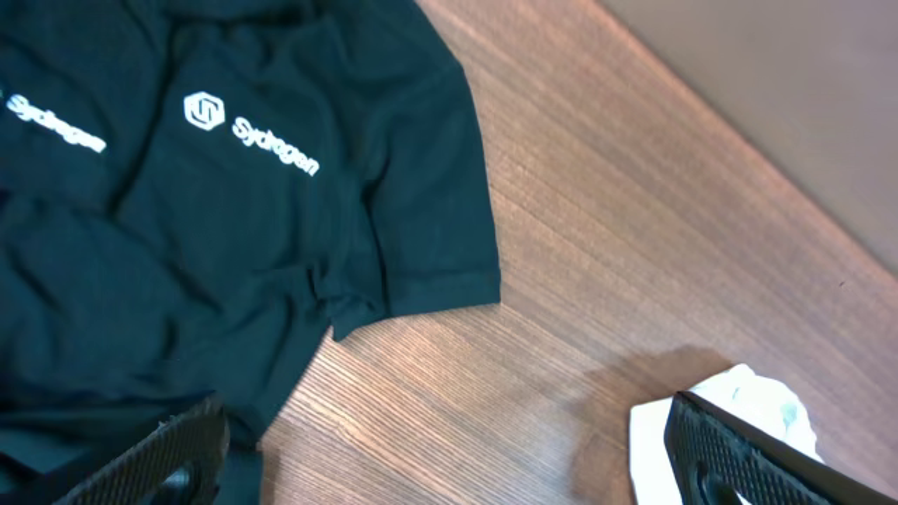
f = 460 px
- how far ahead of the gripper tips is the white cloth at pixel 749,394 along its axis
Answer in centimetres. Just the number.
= 20.8
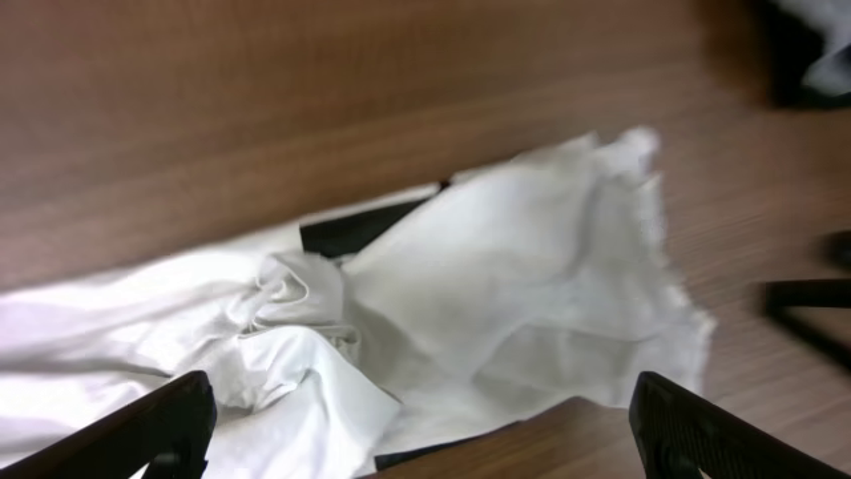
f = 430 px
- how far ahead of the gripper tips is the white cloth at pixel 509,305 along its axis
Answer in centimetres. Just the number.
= 14.1
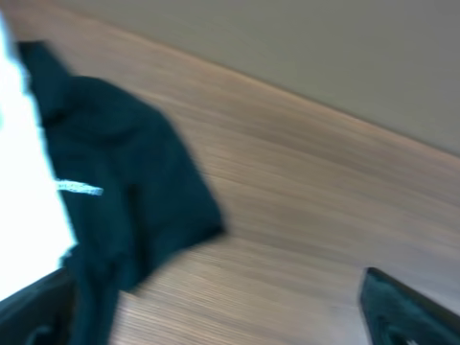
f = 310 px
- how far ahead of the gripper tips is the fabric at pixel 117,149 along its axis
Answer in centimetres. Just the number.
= 25.2
